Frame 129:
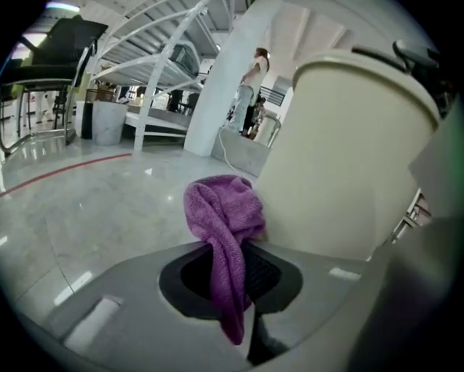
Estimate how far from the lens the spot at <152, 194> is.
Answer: It's 0.325 m away.
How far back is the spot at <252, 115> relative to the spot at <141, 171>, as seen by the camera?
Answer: The spot at <252, 115> is farther by 2.276 m.
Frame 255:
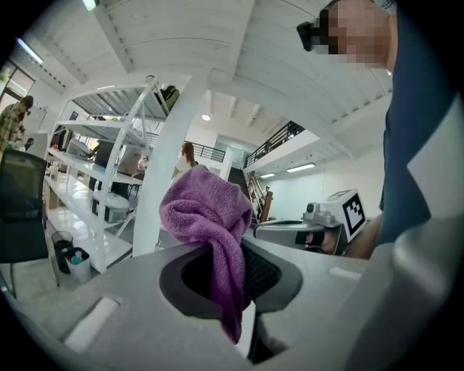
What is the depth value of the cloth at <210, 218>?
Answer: The camera is 0.093 m from the cloth at <210, 218>.
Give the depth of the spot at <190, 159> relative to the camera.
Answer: 1.726 m, roughly.
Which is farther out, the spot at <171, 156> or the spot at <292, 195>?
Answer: I'd go with the spot at <292, 195>.
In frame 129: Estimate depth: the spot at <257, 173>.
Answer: Its depth is about 1.060 m.
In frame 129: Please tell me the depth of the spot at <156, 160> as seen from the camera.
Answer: It's roughly 0.557 m from the lens.
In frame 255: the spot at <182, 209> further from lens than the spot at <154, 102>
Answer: no
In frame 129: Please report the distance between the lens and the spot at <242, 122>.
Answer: Roughly 1.463 m from the viewpoint.
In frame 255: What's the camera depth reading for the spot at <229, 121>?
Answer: Approximately 6.722 m.
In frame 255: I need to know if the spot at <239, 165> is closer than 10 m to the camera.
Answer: yes
